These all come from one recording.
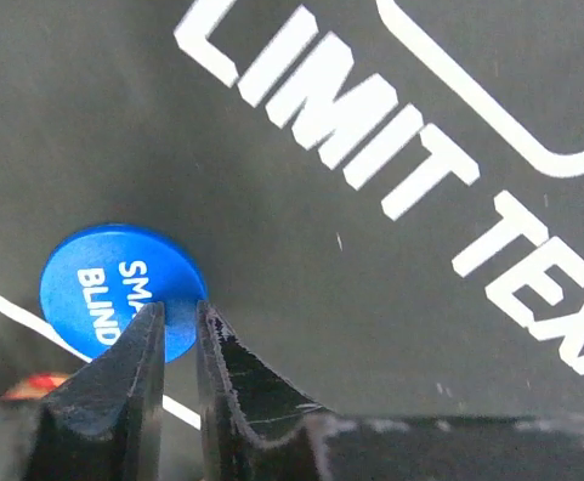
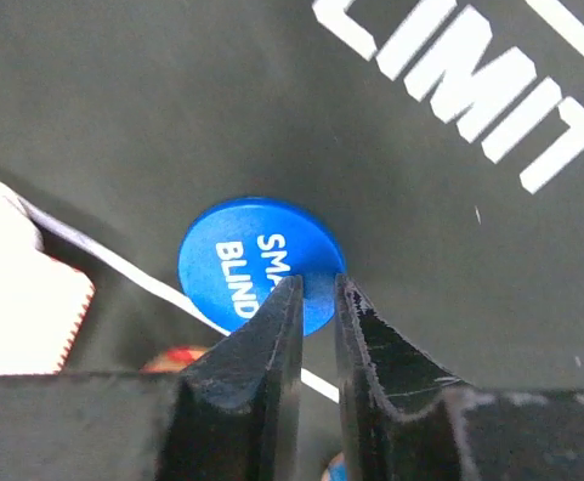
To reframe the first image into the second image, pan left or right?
Left
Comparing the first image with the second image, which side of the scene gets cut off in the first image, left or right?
Left
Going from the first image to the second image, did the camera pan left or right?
Left
